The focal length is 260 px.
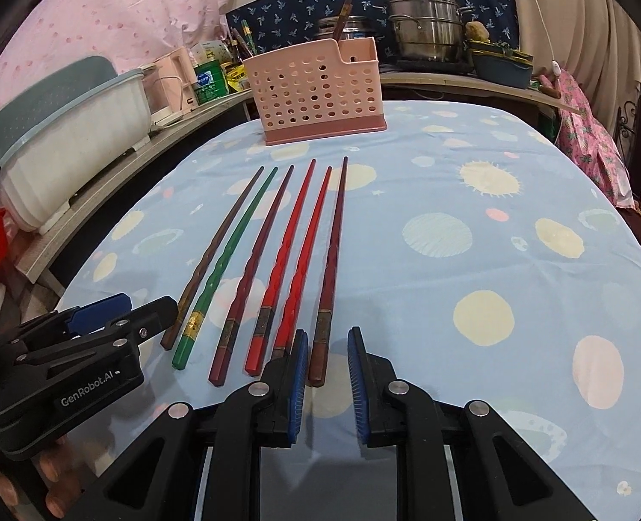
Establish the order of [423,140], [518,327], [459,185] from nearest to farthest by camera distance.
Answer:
[518,327]
[459,185]
[423,140]

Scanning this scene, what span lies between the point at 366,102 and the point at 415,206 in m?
0.215

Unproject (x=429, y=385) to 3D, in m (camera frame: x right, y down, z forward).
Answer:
(0.049, 0.056, 0.102)

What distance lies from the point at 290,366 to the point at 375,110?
35.3cm

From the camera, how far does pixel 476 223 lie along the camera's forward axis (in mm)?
169

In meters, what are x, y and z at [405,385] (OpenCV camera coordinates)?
(0.027, 0.039, 0.074)

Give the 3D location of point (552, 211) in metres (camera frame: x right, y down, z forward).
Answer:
(0.199, -0.045, 0.160)

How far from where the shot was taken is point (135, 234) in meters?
0.277

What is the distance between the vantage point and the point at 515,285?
126mm

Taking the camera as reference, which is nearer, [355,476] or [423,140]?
[355,476]

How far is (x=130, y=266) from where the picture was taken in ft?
0.745

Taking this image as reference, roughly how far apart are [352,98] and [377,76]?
4.8 centimetres

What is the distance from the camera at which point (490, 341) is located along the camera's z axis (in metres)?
0.108

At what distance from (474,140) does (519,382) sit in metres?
0.300

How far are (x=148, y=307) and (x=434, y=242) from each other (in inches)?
7.18

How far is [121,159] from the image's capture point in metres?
0.443

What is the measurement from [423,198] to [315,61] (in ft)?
0.801

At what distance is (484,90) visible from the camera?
22.16 inches

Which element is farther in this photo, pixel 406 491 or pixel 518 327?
pixel 518 327

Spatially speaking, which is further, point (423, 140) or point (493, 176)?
point (423, 140)

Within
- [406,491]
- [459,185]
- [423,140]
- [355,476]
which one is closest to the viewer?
[406,491]

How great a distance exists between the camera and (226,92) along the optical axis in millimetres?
799

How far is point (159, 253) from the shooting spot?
0.748 feet
